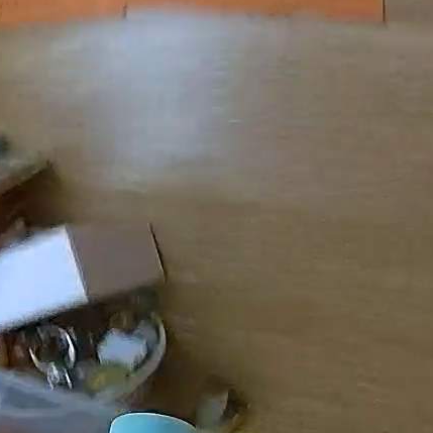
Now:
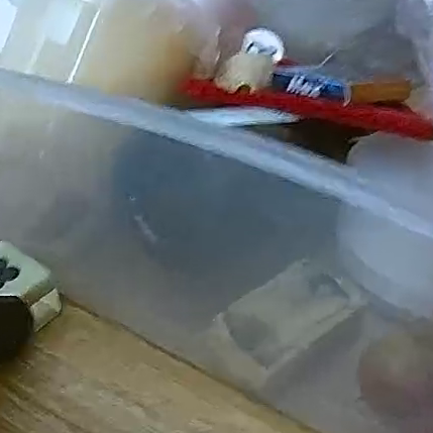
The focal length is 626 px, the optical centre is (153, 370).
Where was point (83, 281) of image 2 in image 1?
out of view
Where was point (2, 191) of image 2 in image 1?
out of view
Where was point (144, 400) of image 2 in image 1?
out of view
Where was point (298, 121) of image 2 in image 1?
out of view
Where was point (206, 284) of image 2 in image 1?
out of view
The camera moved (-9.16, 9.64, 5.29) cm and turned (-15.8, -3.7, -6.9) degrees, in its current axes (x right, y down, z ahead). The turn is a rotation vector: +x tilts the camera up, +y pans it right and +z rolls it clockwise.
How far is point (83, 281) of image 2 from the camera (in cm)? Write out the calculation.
In image 1: out of view, so can't triangulate
Estimated depth ≈ 17.4 cm
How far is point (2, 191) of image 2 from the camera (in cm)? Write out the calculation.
In image 1: out of view, so can't triangulate
Estimated depth ≈ 16.5 cm
